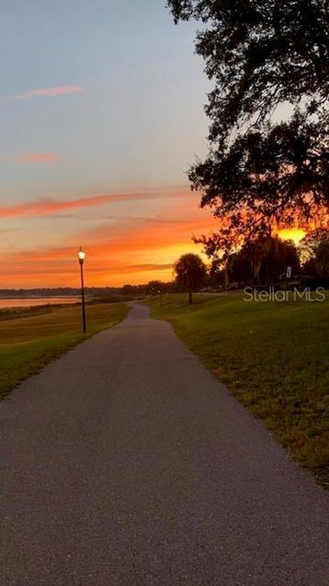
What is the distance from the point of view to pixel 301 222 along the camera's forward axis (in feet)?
52.6

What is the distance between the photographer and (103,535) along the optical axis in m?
3.98

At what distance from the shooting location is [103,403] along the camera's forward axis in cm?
934

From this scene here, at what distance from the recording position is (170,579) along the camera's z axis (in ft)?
11.0

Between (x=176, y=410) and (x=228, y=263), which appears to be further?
(x=228, y=263)

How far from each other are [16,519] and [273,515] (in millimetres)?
2161

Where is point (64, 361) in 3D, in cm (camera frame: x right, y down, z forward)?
(-311, 214, 1602)

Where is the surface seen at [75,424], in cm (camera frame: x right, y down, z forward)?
(-136, 199, 780)

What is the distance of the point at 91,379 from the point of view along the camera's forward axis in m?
12.2

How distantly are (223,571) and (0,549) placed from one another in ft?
5.41

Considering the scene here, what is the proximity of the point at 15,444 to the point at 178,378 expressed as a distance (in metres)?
5.67

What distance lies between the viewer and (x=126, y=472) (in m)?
5.48

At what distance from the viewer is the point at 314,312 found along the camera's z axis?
24.3 m

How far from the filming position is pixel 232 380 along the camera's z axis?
11.5m

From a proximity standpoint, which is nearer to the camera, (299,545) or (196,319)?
(299,545)

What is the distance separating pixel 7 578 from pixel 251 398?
21.4 feet

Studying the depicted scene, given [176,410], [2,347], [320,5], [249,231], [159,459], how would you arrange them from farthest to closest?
[2,347] → [249,231] → [320,5] → [176,410] → [159,459]

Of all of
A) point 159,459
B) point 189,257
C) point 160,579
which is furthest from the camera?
point 189,257

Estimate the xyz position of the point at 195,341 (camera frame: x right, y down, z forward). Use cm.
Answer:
(132, 207, 2219)

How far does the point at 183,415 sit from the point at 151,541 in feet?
14.3

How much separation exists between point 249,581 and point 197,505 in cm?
126

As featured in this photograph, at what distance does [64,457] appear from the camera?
610cm

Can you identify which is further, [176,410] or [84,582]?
[176,410]
